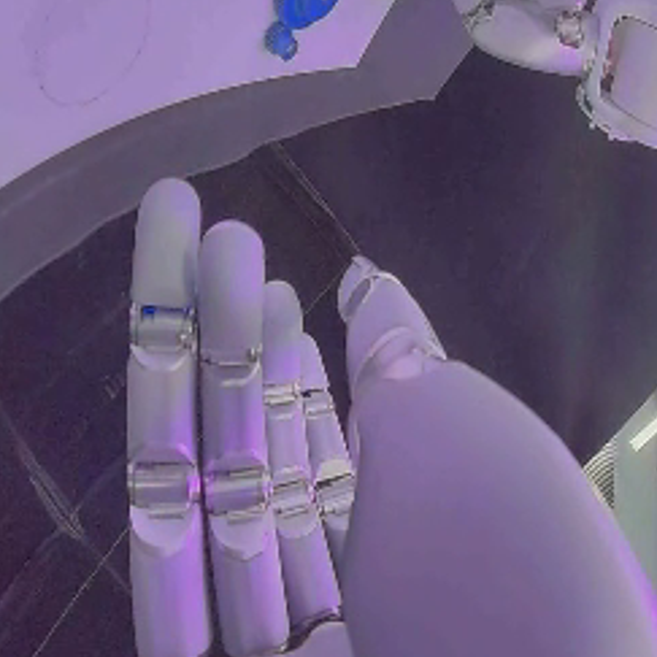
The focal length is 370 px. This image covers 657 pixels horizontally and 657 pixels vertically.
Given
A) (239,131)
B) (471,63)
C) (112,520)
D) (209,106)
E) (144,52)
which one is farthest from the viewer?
(471,63)

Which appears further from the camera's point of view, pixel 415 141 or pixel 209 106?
pixel 415 141

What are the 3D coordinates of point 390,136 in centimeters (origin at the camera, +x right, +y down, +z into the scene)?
(15.2, -41.9, 93.7)

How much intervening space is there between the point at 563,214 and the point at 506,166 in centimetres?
19.7

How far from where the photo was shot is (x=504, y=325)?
101.4 centimetres

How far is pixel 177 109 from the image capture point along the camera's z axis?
9.68 inches

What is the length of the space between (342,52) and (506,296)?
32.48 inches

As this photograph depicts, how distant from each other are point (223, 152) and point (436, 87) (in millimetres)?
541

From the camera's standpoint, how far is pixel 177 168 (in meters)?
0.296

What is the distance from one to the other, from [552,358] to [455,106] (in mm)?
676

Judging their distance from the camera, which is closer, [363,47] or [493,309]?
[363,47]

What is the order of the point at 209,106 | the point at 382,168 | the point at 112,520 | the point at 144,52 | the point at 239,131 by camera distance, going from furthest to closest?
the point at 382,168, the point at 112,520, the point at 239,131, the point at 209,106, the point at 144,52

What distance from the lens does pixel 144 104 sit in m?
0.215

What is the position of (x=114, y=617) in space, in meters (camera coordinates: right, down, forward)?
(-0.415, 0.391, 0.528)

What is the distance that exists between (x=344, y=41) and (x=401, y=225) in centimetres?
69.6

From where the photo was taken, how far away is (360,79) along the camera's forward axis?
1.432 ft

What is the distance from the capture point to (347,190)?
1.020 m

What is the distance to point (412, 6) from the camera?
370 mm

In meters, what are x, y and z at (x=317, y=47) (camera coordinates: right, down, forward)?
(-0.019, -0.213, 0.317)

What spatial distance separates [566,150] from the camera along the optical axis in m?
0.799

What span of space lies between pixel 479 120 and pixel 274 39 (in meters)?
0.779

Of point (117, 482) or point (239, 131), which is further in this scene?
point (117, 482)

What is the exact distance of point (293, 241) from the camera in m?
0.975
